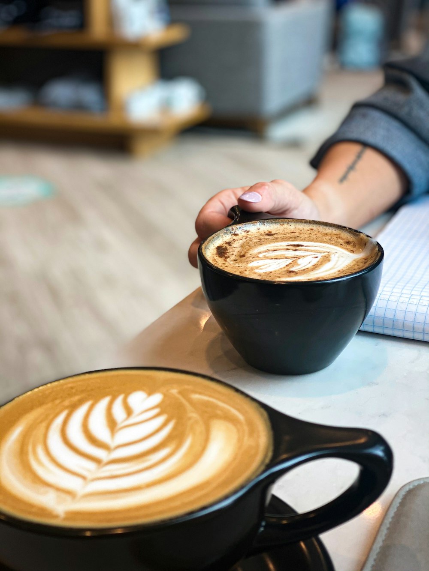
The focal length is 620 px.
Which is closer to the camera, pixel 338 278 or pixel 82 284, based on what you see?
pixel 338 278

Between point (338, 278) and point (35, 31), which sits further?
point (35, 31)

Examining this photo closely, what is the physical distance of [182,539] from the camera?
23 cm

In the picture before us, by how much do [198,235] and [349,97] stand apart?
372cm

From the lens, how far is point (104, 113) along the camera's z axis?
284cm

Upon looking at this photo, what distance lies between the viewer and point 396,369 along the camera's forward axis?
1.37 ft

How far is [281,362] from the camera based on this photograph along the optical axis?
0.39m

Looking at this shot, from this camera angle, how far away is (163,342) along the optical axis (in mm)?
454

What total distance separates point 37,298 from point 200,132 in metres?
1.85

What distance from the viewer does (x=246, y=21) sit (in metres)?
2.87

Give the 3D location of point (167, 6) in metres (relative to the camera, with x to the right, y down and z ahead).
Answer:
(-0.24, -1.39, 3.08)

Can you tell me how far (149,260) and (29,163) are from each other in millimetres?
1221

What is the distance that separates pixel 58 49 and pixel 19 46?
0.27 m

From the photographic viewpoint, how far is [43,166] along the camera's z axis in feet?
8.94

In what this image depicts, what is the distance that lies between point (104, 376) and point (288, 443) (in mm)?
100

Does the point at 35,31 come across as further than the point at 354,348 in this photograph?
Yes

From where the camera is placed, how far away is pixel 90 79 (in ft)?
9.78

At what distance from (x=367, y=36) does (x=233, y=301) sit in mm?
5350

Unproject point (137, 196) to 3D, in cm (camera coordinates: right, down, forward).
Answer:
(-30, -34, 237)

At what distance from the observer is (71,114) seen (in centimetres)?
290

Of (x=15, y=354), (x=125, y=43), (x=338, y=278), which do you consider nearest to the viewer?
(x=338, y=278)

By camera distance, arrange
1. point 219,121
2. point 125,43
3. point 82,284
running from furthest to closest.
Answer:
point 219,121 → point 125,43 → point 82,284

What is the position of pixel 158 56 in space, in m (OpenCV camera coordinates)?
(-0.29, -1.17, 3.15)
